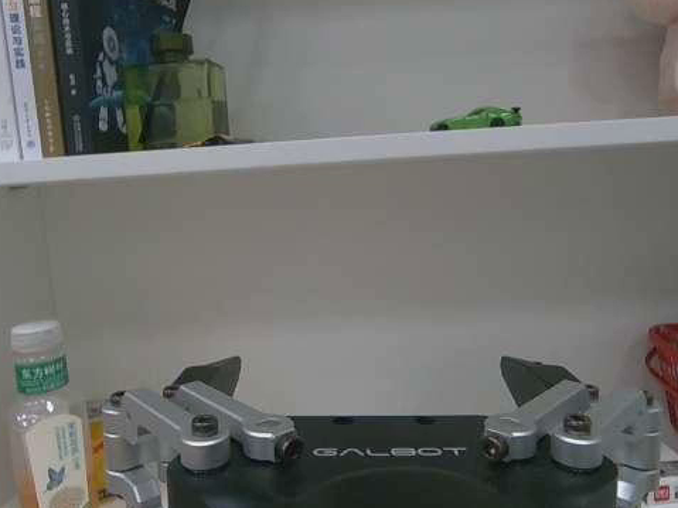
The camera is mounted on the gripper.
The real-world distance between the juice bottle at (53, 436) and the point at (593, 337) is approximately 59 centimeters.
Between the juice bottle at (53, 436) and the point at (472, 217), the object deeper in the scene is the point at (472, 217).
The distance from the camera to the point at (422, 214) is 66 centimeters.
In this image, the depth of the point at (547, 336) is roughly 68 centimeters.
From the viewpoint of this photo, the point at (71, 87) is 47 centimeters away.
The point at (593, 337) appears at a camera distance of 67 centimeters.
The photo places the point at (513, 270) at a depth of 67 centimeters.
